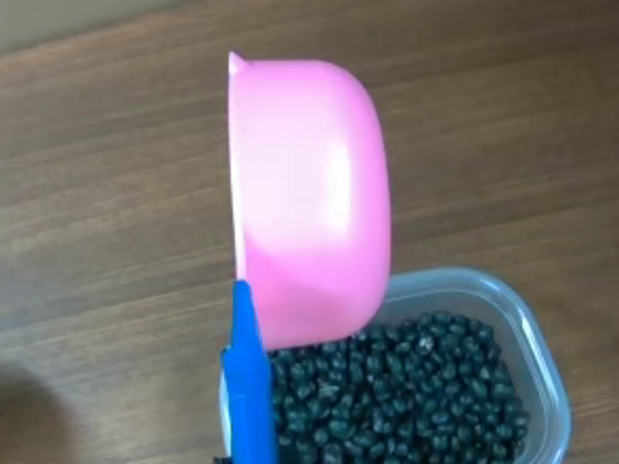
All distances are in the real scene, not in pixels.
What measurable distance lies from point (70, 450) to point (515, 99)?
14.44 inches

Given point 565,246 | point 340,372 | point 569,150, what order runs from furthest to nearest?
point 569,150 → point 565,246 → point 340,372

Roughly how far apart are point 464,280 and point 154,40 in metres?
0.314

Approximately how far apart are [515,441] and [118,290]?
254mm

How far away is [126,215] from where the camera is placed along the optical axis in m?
0.458

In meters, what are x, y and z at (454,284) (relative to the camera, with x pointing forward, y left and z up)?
(0.347, -0.072, -0.027)

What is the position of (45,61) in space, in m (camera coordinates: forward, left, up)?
(0.519, 0.205, 0.131)

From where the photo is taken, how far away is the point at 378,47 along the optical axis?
501 mm

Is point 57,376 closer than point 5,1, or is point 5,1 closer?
point 57,376

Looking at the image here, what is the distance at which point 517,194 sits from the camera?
17.50 inches

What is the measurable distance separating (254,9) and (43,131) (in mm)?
184

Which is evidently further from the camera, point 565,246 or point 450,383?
point 565,246

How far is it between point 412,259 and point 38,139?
28.2 cm

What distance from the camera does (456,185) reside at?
45.0 centimetres

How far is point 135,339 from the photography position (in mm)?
421

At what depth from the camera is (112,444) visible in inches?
15.55

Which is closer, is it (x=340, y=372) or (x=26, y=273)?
(x=340, y=372)

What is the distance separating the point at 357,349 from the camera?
35.9 centimetres

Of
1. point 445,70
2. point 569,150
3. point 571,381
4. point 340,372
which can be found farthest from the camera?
point 445,70

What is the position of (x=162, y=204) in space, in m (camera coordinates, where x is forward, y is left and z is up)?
(0.460, 0.101, 0.018)

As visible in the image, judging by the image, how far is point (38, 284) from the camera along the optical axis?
1.447ft

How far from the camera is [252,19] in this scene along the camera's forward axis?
520 mm

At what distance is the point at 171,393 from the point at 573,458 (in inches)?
9.14
